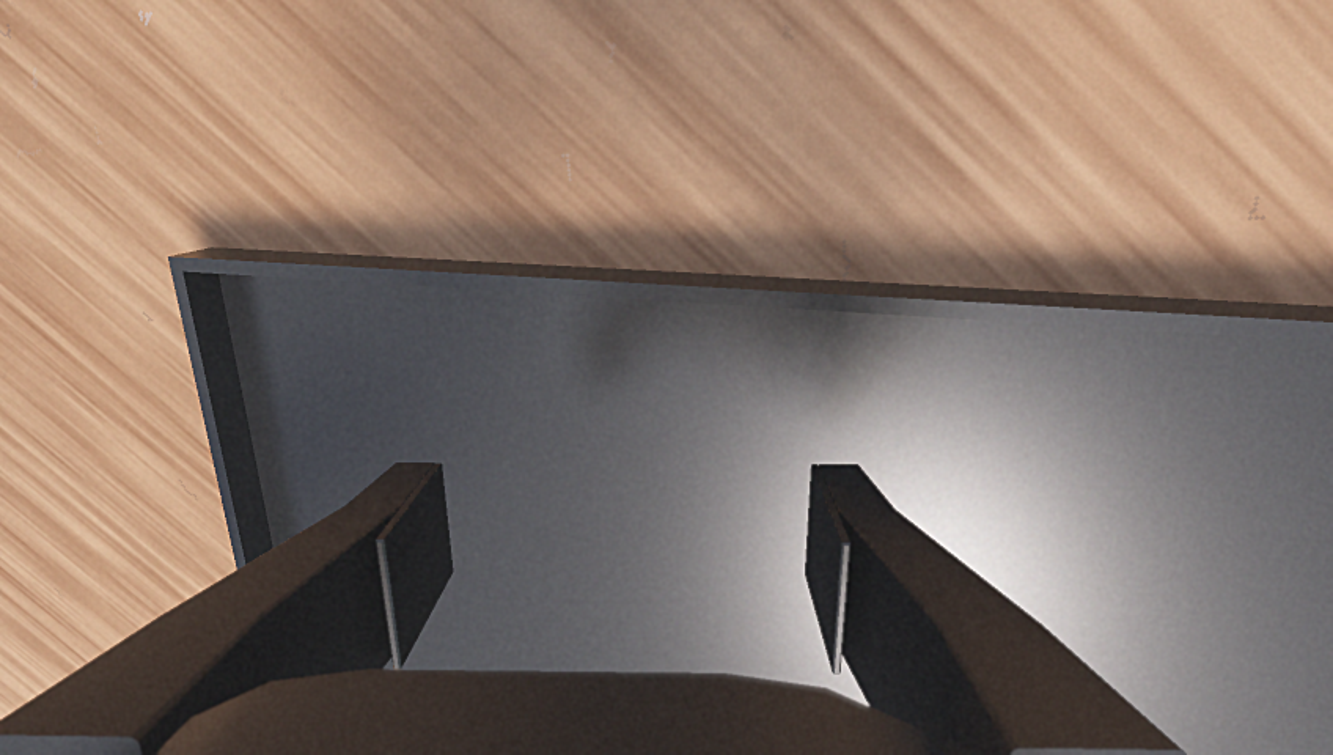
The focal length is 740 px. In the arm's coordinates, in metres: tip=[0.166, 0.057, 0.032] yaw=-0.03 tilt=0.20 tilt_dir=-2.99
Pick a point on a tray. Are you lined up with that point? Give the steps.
Tray: pixel (716, 430)
Where the gripper would land: (675, 427)
Offset right in the picture ≈ 0.010 m
Offset up in the picture ≈ 0.000 m
Picture right, in the arm's axes = (cos(yaw), sin(yaw)) = (cos(-0.03), sin(-0.03)) = (1.000, -0.030)
Picture up, in the arm's axes = (-sin(yaw), cos(yaw)) = (0.030, 1.000)
Move = offset right × picture right + offset up × picture up = 0.010 × (1.000, -0.030) + 0.000 × (0.030, 1.000) = (0.010, 0.000) m
Goal = tip + move = (0.166, 0.057) + (0.010, 0.000) = (0.176, 0.057) m
Length of the move = √(0.010² + 0.000²) = 0.010 m
Lined up (within 0.02 m)? 0.010 < 0.02, so yes
